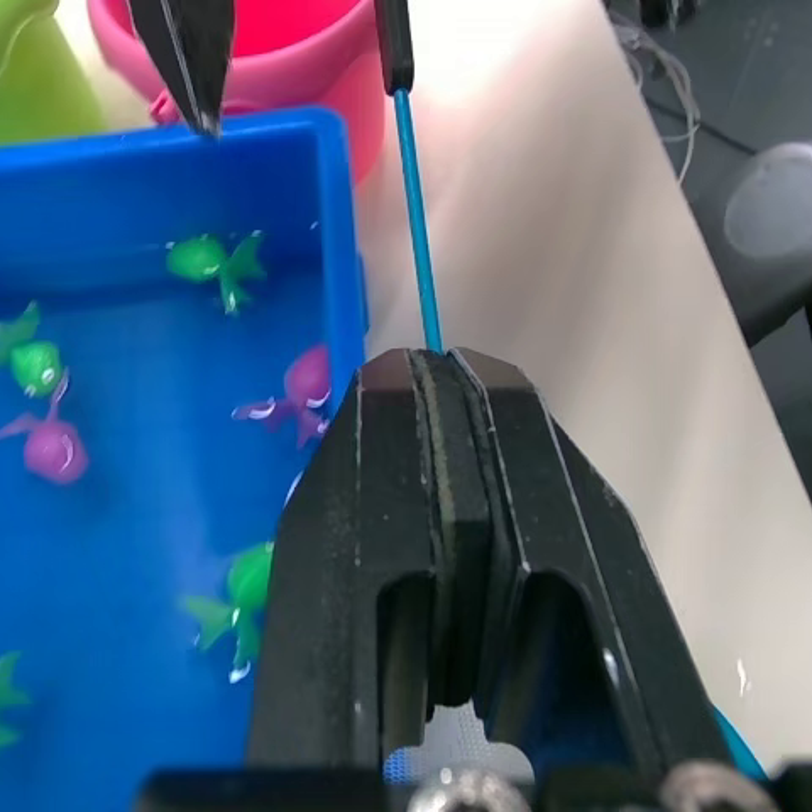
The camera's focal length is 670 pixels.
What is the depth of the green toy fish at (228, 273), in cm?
26.8
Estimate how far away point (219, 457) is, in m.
0.242
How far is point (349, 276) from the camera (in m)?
0.213
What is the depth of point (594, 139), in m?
0.324
